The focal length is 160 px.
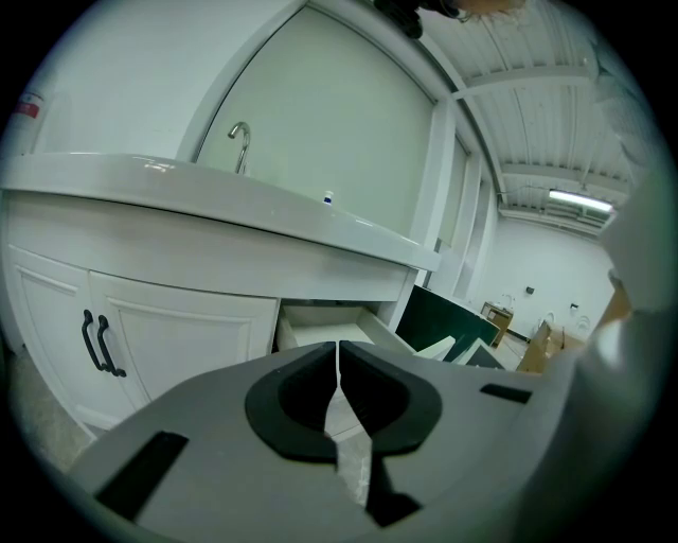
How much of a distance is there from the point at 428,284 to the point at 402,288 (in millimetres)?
2053

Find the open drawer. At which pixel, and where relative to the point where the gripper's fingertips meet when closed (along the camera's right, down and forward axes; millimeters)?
[331,326], offset (-23, 93, 289)

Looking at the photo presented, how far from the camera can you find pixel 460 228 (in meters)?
1.780

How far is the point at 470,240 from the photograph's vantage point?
2279mm

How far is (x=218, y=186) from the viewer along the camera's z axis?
0.123 metres

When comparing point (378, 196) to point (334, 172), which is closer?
point (334, 172)

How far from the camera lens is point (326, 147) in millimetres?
766

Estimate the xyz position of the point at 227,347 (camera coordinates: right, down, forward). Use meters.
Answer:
(-0.174, 0.124, 0.210)

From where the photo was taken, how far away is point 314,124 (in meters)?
0.688

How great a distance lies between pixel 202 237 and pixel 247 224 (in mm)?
68

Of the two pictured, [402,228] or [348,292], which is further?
[402,228]

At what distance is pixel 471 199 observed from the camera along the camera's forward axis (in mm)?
1655

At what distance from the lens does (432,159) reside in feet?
3.845

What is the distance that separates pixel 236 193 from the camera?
134 millimetres

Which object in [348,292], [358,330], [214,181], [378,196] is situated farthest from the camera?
[378,196]

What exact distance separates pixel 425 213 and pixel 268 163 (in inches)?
48.59

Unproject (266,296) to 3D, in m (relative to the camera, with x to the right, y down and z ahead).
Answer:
(-0.103, 0.039, 0.221)

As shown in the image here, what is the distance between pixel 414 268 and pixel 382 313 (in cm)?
14.1
